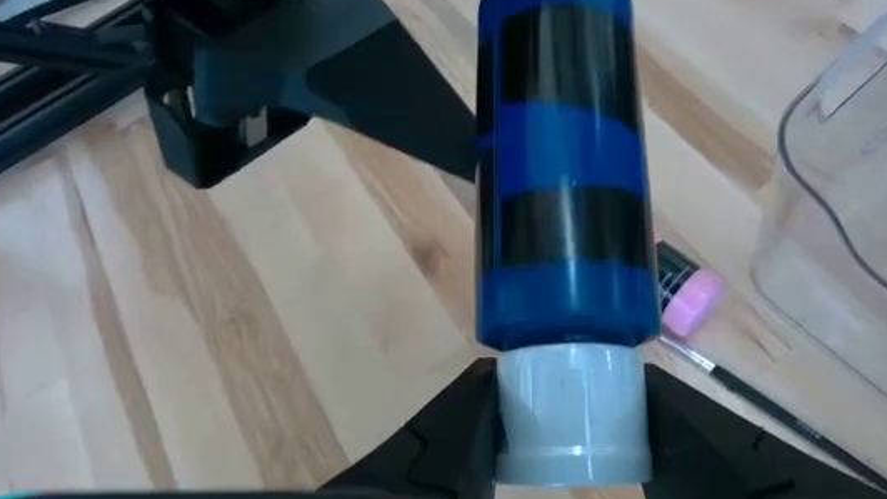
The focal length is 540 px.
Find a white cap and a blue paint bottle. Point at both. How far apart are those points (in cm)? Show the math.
White cap: pixel (569, 426), depth ~ 8.7 cm
Blue paint bottle: pixel (556, 172), depth ~ 9.6 cm
Difference in the image plane ~ 4.3 cm
Depth difference = 9.6 - 8.7 = 0.9 cm
Distance = sqrt(difference in the image plane**2 + depth difference**2) = sqrt(4.3**2 + 0.9**2) = 4.4 cm
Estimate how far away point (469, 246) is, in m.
0.326
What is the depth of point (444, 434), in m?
0.072
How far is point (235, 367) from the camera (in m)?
0.320
